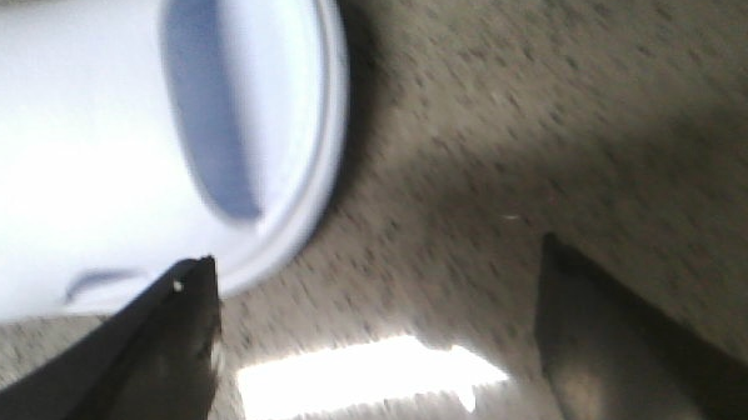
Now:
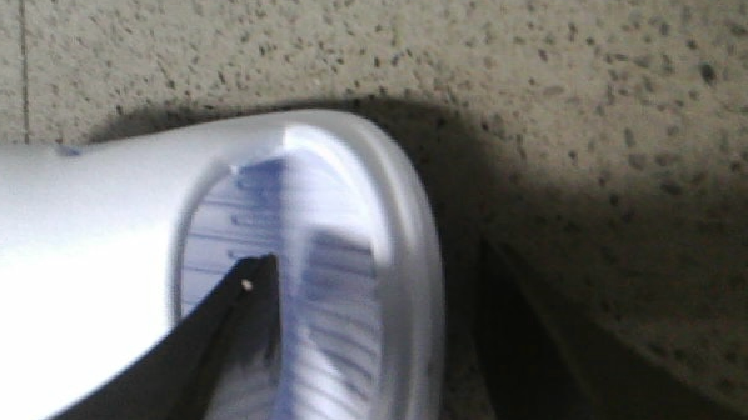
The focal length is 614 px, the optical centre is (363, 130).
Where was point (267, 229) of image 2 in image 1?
[214, 26]
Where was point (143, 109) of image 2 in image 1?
hidden
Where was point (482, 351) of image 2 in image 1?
on the gripper
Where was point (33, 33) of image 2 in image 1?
out of view
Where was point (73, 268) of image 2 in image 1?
[78, 49]
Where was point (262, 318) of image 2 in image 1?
on the gripper
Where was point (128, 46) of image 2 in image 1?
out of view
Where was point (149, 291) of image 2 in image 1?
[143, 52]
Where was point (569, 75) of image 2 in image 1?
out of view
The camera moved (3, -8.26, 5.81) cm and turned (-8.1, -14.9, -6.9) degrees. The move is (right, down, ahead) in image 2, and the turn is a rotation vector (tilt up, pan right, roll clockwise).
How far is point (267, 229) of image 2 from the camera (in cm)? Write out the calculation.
Same point in image 1: (214, 26)
Lens distortion: small
Without the rotation = (214, 26) rotated by (8.1, 14.9, 6.9) degrees = (393, -70)
Disparity in y = -70 - 229 = -299 px
Pixels from centre = -70 - 130 = -200 px
Depth = (focal length × move down - pixels from centre × move ahead) / disparity = (614 × (-8.26) - (-200) × 5.81) / (-299) = (-5071.64 - (-1162)) / (-299) = -3909.64 / (-299) = 13.1 cm
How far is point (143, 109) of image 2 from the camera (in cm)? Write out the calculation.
Same point in image 1: hidden, so can't triangulate
Depth ≈ 19.3 cm
